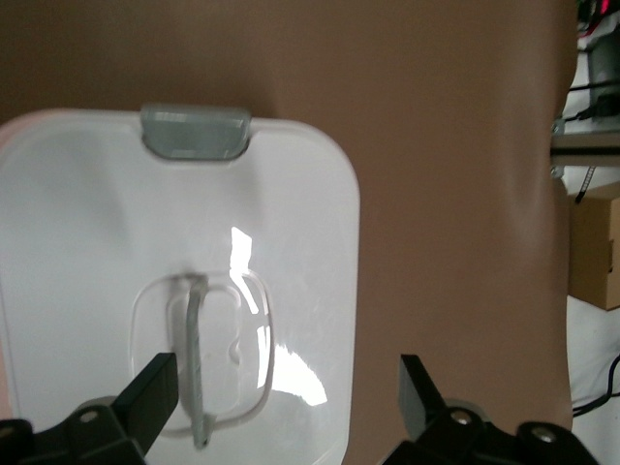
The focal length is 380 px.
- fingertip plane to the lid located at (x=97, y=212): 0.08 meters
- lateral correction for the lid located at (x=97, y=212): Left
